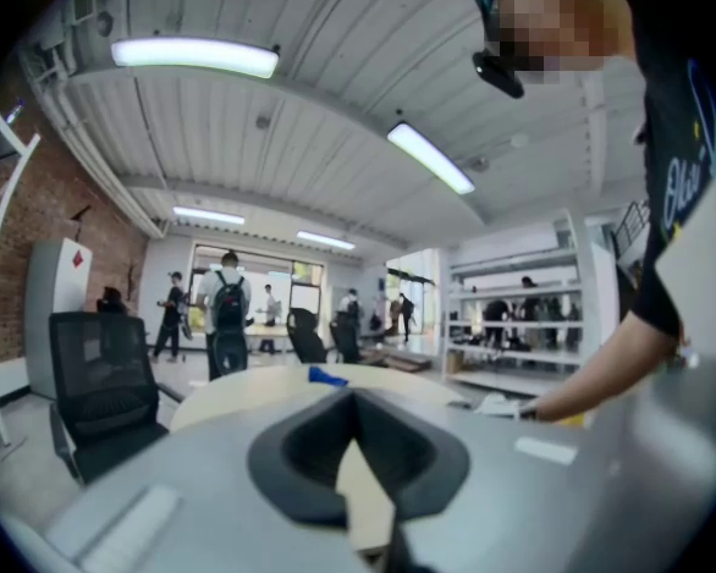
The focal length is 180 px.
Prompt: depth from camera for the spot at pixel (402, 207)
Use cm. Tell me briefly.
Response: The z-distance from the camera to the spot at pixel (402, 207) is 303 cm.

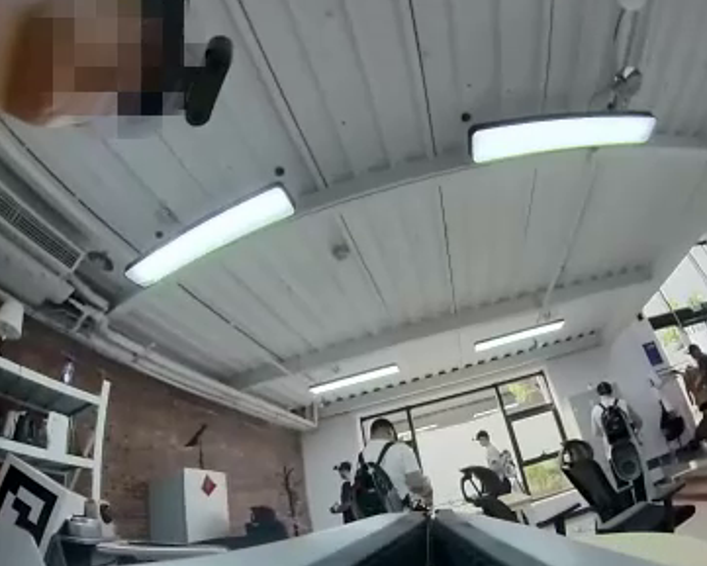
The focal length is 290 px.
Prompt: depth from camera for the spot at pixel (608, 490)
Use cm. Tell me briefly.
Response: The z-distance from the camera to the spot at pixel (608, 490) is 97 cm.

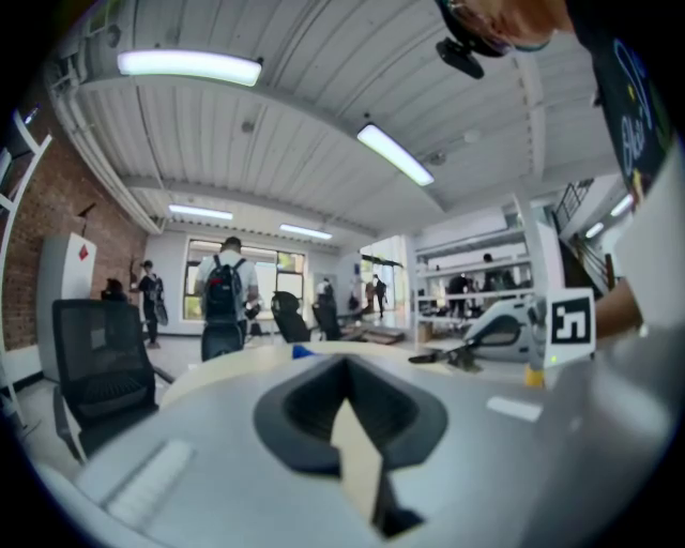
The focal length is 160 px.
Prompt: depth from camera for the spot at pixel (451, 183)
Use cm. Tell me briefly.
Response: The z-distance from the camera to the spot at pixel (451, 183) is 234 cm.

